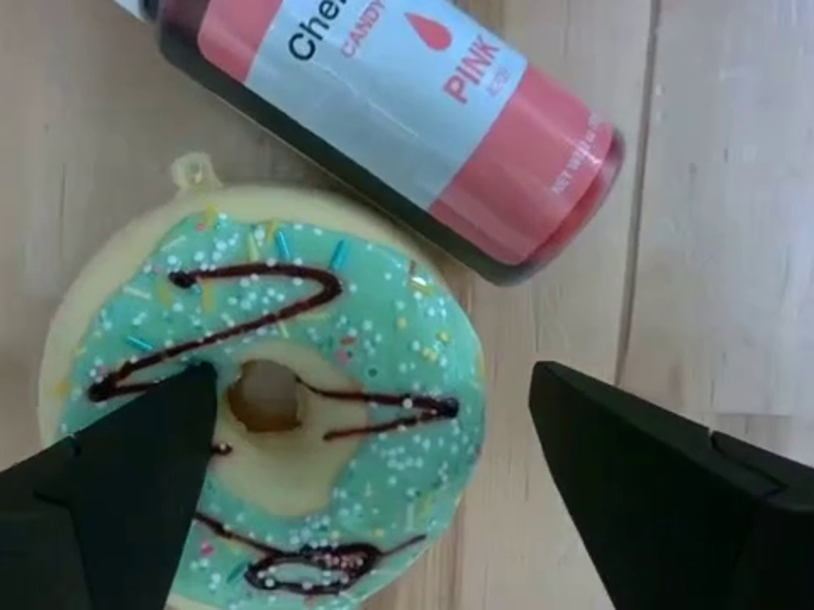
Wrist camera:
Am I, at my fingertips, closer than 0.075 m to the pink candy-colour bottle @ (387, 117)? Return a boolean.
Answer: true
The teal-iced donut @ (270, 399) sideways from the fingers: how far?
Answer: 2.3 cm to the left
